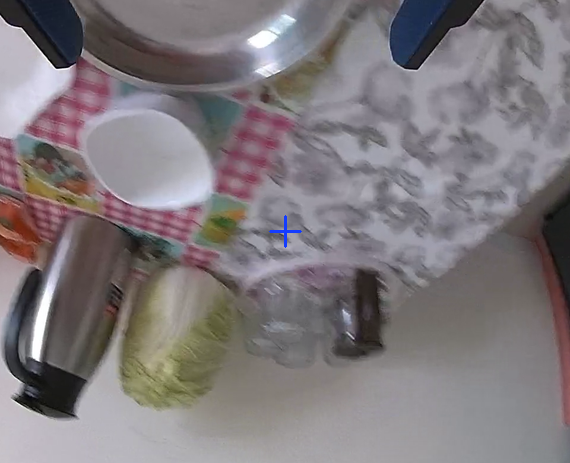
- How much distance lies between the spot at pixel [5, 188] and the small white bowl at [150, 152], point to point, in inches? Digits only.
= 11
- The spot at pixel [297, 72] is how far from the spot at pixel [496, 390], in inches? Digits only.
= 39
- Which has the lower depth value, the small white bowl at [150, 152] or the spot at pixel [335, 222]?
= small white bowl at [150, 152]
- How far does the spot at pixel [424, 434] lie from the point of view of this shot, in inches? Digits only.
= 27
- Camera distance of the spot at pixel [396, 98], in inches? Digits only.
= 12
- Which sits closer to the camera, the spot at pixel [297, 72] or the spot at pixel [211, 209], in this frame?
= spot at pixel [297, 72]
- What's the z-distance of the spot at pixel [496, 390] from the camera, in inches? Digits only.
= 32
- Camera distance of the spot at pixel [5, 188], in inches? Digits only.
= 16
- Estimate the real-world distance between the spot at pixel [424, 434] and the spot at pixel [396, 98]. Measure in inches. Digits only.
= 29
